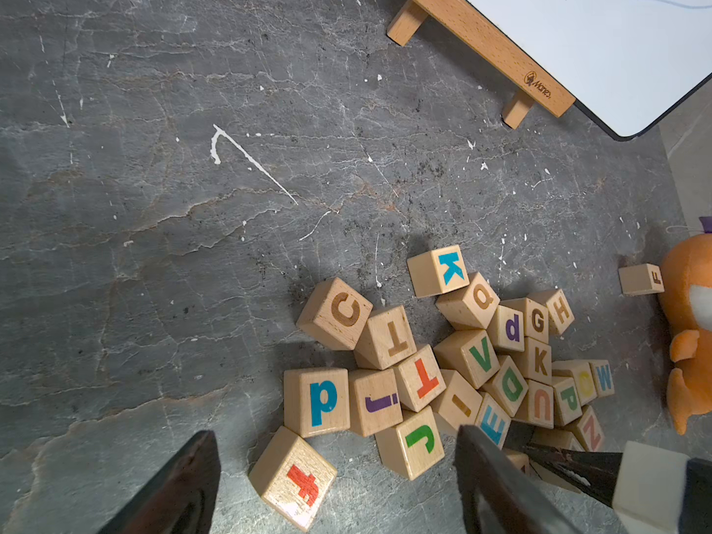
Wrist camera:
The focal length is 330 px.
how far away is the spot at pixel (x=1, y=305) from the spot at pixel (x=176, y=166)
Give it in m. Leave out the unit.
0.102

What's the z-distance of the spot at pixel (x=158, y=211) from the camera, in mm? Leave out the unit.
179

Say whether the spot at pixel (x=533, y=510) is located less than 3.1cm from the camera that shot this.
no

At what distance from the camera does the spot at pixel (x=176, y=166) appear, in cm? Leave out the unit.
18.9

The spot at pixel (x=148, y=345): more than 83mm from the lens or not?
yes

